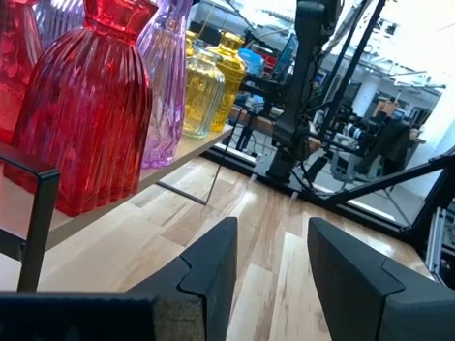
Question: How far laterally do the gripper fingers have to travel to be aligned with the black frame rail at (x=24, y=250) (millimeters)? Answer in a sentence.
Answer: The left/right gap between the gripper fingers and the black frame rail at (x=24, y=250) measures 106mm left.

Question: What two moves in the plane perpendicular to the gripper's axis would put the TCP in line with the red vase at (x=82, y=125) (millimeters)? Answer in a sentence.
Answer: The sideways and vertical offset from the gripper's axis to the red vase at (x=82, y=125) is 92mm left and 27mm up.

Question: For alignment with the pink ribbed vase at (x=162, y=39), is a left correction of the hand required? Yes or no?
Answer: yes

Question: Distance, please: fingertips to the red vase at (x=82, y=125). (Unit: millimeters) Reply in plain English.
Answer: Straight-line range from the fingertips to the red vase at (x=82, y=125): 111mm.

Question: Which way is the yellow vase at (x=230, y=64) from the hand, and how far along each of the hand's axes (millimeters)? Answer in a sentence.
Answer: Seen from the gripper's frame, the fingertips reach the yellow vase at (x=230, y=64) by moving 34mm left, 54mm up and 316mm forward.

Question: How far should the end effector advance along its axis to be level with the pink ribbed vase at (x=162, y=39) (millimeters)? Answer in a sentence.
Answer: Looking down the gripper's axis, the fingertips are behind the pink ribbed vase at (x=162, y=39) by 145mm.

